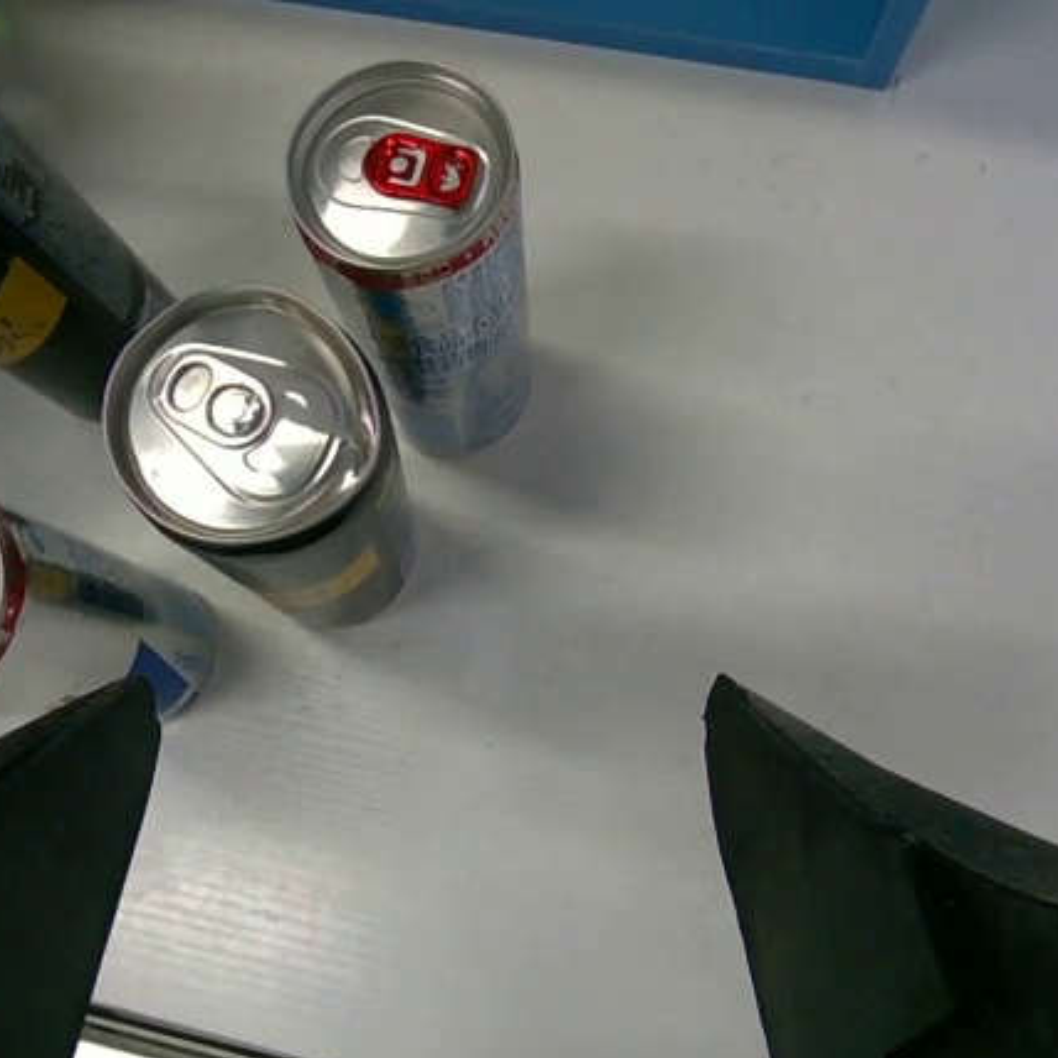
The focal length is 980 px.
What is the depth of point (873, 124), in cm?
34.3
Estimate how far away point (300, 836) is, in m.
0.322
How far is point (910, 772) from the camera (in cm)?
30.6
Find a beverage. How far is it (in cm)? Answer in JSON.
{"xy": [250, 438], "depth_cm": 19.0}
